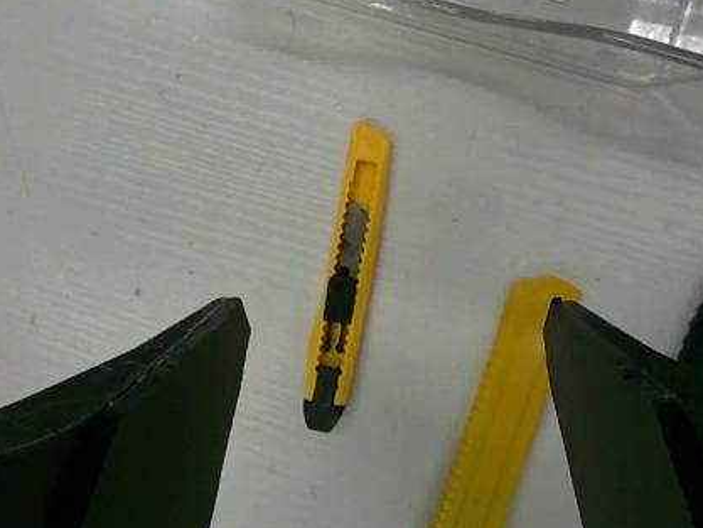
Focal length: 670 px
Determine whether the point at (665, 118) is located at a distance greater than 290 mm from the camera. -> No
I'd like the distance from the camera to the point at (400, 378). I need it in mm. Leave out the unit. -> 227
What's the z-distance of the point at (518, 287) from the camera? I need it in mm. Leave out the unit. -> 216
